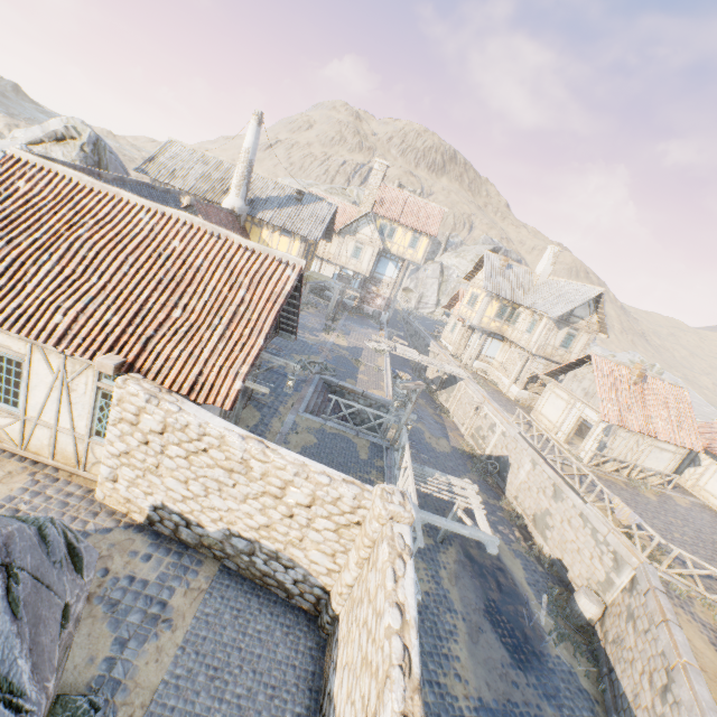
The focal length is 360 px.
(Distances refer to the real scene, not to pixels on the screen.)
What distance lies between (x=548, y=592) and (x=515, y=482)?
249 inches

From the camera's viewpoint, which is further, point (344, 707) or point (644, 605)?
point (644, 605)

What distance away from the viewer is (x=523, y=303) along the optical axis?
1172 inches

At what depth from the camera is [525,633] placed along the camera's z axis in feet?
41.8

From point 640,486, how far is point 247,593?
921 inches

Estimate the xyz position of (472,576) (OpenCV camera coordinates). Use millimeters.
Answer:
(4537, 8695, 14305)

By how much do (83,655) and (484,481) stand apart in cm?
2036

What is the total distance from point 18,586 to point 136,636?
3194 mm

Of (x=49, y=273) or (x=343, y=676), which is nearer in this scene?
(x=343, y=676)

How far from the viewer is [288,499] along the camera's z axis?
678 cm

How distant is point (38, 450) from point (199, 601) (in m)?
5.12

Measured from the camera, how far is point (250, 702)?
5.64 m

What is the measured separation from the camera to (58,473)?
8094 mm

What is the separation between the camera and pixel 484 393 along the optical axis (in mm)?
26656

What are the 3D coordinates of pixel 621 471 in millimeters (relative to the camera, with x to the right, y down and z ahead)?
(15297, 6556, 20875)

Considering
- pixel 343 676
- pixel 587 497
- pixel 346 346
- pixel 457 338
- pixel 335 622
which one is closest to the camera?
pixel 343 676

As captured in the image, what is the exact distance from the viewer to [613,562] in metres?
14.4

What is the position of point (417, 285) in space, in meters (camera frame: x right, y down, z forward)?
(11.98, -14.94, 73.00)

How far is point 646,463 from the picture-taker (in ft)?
69.9

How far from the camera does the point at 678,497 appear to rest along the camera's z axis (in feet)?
70.7

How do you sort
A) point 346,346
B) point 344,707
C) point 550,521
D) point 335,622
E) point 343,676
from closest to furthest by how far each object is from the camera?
1. point 344,707
2. point 343,676
3. point 335,622
4. point 550,521
5. point 346,346

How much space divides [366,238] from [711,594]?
109 ft

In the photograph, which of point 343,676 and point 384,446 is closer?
point 343,676
